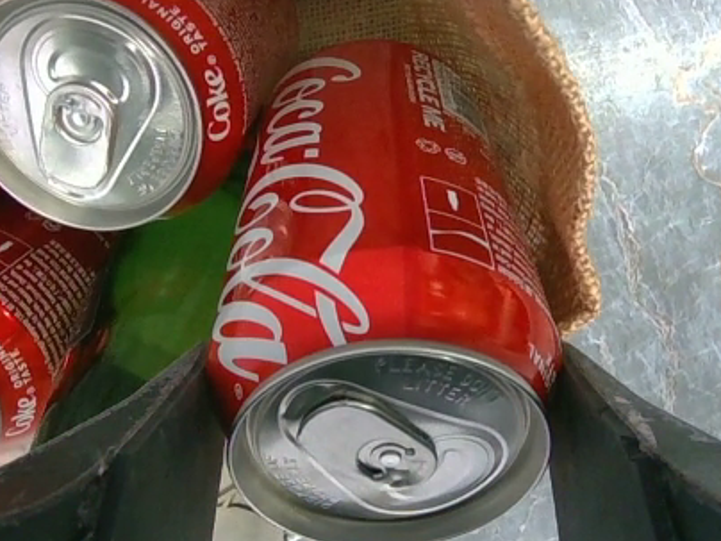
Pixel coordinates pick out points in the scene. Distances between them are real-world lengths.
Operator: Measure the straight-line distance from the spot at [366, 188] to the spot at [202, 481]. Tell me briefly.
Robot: Around 57 millimeters, point to point.
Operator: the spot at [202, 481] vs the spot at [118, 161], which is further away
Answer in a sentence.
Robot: The farther one is the spot at [118, 161].
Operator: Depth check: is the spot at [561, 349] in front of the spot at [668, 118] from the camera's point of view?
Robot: Yes.
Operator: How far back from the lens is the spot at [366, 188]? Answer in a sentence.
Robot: The depth is 123 millimeters.
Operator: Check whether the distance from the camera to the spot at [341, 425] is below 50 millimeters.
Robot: No.
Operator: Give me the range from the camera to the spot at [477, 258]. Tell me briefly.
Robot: Estimated at 114 millimeters.
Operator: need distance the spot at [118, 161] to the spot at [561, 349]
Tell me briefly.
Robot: Estimated: 104 millimeters.
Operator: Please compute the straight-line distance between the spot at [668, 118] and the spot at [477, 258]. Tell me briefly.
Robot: Estimated: 191 millimeters.
